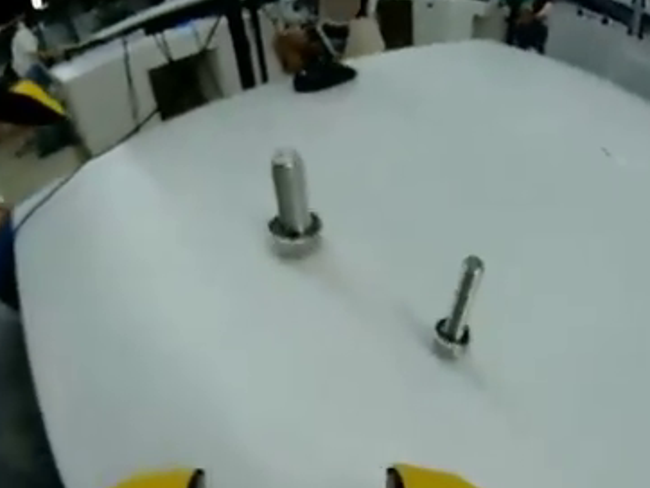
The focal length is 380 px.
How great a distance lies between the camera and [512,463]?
137 mm

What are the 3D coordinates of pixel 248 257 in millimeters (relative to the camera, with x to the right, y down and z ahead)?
(-52, 9, 256)

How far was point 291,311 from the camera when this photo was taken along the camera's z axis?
216mm

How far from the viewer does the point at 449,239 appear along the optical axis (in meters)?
0.255

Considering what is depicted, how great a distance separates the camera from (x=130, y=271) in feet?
0.844

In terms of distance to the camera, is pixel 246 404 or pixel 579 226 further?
pixel 579 226

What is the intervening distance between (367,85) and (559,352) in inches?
18.53

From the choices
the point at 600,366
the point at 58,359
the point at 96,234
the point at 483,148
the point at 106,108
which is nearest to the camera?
the point at 600,366

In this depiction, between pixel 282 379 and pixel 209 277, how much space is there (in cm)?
9.5

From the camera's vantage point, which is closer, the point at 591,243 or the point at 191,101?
the point at 591,243

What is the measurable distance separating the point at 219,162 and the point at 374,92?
258 mm

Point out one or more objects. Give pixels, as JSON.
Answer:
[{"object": "ring", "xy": [282, 230]}]

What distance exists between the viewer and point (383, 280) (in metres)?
0.229

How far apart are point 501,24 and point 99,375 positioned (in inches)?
131.99

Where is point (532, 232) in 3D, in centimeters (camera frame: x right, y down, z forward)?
(15.6, -1.4, 25.8)

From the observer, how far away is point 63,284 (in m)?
0.254

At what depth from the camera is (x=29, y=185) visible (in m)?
2.301

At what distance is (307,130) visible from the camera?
0.413 meters
